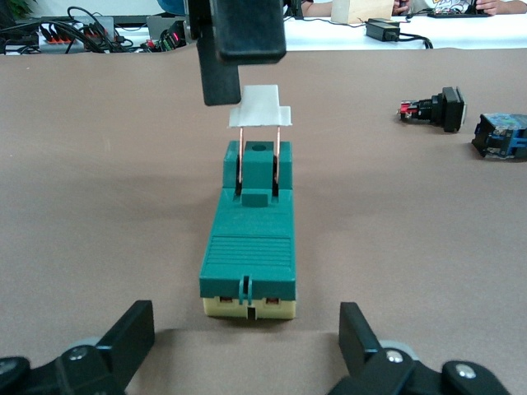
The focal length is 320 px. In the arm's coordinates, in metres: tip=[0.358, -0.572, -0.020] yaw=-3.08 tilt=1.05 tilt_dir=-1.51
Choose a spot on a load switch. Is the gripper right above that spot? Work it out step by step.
Load switch: pixel (248, 239)
Where the gripper would land: (246, 321)
Error right in the image ≈ 0.002 m
Error up in the image ≈ 0.020 m
Image right, in the arm's axes = (cos(yaw), sin(yaw)) = (cos(-3.08), sin(-3.08)) = (-0.998, -0.062)
Image up, in the arm's axes = (-sin(yaw), cos(yaw)) = (0.062, -0.998)
Move = error right · image right + error up · image up = 0.002 · (-0.998, -0.062) + 0.020 · (0.062, -0.998) = (-0.001, -0.020) m
Target = tip + move = (0.358, -0.572) + (-0.001, -0.020) = (0.357, -0.592) m
Length of the move = √((-0.001)² + (-0.020)²) = 0.02002 m
Lined up (within 0.02 m)? 0.02002 ≥ 0.02, so no
